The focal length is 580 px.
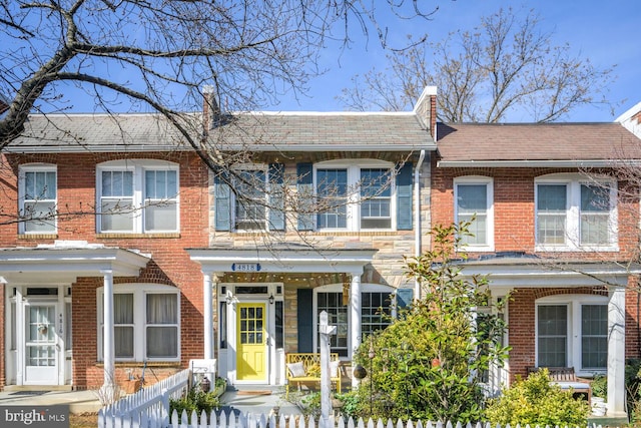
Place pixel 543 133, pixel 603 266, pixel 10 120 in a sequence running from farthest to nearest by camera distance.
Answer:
1. pixel 543 133
2. pixel 603 266
3. pixel 10 120

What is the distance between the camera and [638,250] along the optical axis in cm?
1196

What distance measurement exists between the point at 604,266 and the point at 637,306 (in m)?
2.54

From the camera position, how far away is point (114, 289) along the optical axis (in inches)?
559

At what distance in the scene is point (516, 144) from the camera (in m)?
14.6

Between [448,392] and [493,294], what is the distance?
7169 mm

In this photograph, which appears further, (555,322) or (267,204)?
(555,322)

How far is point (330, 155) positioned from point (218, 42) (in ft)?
25.8

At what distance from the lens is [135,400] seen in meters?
7.99

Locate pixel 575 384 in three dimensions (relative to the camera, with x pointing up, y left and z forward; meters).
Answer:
(-3.84, -5.75, 12.98)

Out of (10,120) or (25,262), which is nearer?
(10,120)

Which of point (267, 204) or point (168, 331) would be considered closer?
point (267, 204)

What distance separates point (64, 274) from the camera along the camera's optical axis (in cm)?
1370

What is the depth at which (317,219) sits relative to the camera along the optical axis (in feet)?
46.5

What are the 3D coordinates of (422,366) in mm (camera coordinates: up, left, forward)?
(-1926, -1286, 7285)

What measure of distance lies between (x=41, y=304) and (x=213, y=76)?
10689 millimetres

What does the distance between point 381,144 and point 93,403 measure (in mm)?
8585

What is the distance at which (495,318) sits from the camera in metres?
7.86

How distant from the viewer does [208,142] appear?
7000 millimetres

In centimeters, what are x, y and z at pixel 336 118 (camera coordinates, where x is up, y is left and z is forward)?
(258, -42, 1562)

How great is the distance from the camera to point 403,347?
7.77m

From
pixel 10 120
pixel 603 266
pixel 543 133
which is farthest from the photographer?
pixel 543 133

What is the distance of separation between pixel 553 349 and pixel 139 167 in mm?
11175
